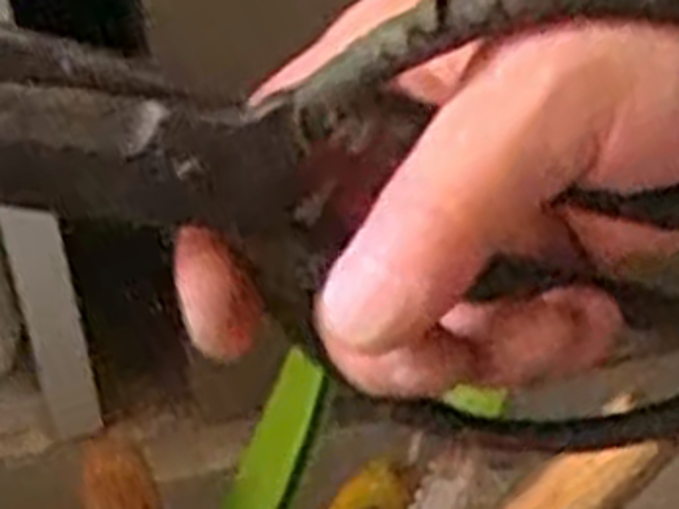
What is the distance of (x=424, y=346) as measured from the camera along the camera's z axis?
278mm

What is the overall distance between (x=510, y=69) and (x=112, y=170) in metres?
0.08

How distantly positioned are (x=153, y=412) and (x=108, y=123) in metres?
0.48

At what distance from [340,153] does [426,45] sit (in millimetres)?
31

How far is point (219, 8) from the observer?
1.723 ft

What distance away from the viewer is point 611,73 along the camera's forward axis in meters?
0.26

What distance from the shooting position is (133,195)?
0.936 ft

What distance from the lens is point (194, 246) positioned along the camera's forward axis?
29.2cm

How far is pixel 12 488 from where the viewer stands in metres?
0.74

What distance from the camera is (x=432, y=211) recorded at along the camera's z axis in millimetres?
264

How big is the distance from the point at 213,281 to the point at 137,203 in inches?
0.89

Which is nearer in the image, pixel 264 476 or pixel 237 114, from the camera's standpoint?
pixel 237 114

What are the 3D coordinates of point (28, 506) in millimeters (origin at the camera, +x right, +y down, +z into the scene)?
(-163, 133, 752)

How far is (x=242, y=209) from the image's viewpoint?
0.29 metres

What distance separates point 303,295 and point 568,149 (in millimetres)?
72

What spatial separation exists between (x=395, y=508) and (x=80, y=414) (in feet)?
0.78

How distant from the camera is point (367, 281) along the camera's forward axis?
0.888 ft

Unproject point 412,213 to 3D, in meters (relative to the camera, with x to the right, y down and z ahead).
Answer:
(0.014, -0.008, 0.267)

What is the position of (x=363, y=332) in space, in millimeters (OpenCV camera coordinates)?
(5, 15, 268)
